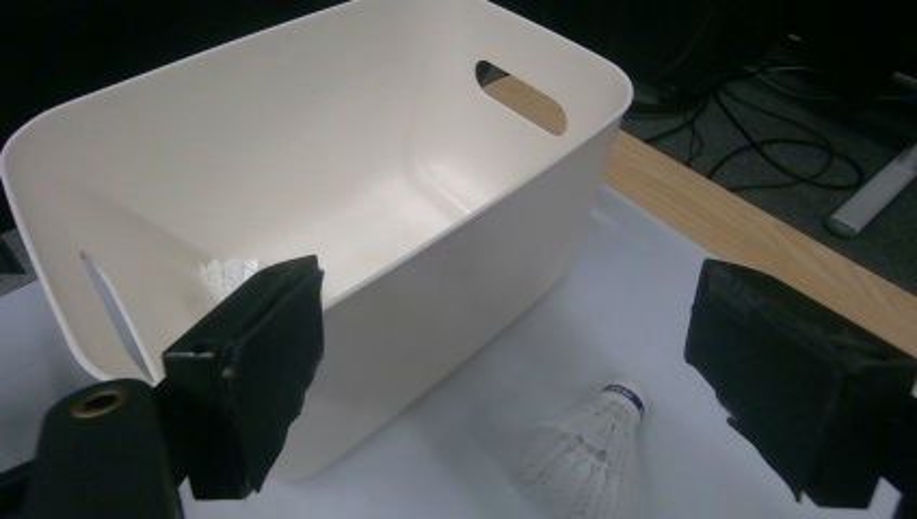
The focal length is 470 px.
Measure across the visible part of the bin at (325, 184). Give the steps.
Real size ~ 22.6 cm
Opposite edges: (65, 335), (618, 127)
Size in the image = sqrt((618 - 65)**2 + (335 - 127)**2) = 591 px
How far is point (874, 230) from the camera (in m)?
1.199
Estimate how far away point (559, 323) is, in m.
0.315
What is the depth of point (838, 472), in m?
0.064
